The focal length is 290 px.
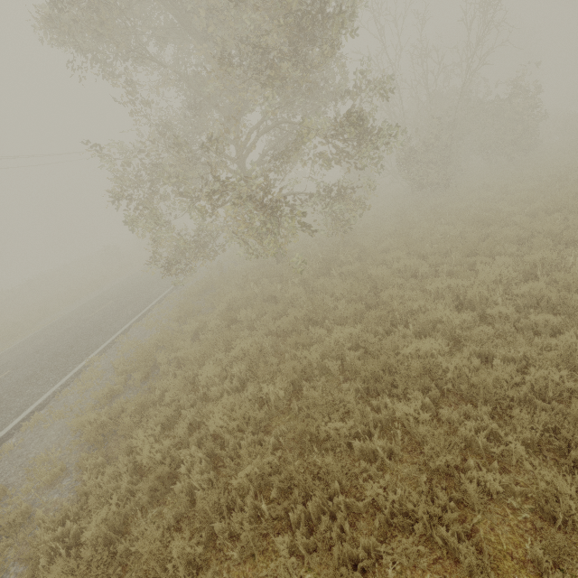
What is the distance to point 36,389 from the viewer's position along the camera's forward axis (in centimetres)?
882

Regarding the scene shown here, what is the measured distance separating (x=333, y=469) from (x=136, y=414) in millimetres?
4778

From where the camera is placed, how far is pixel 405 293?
7.64 metres

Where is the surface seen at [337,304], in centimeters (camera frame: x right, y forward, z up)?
(138, 823, -45)

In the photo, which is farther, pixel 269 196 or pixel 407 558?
pixel 269 196

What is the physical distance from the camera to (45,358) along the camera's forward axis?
10812 mm

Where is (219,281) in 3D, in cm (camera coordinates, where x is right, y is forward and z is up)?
(-308, 1270, 34)

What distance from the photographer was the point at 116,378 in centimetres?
800

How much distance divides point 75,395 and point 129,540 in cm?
552

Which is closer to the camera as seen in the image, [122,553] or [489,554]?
[489,554]

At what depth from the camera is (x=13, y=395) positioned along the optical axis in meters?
8.85

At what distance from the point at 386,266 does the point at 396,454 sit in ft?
22.2

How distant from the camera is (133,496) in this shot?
4910mm

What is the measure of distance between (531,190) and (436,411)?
1226cm

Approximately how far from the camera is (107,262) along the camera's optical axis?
107 feet

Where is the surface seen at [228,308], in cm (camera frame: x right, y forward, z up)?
(-228, 1080, -73)

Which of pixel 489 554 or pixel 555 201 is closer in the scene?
pixel 489 554

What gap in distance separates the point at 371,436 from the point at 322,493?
1.26 m

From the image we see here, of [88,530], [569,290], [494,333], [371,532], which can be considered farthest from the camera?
[569,290]

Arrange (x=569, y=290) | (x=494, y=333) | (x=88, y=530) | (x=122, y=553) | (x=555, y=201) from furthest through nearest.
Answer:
(x=555, y=201) > (x=569, y=290) > (x=494, y=333) > (x=88, y=530) > (x=122, y=553)

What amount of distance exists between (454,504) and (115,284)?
2272 cm

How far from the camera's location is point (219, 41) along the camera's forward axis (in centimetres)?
905

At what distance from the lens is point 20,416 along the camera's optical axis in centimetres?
771
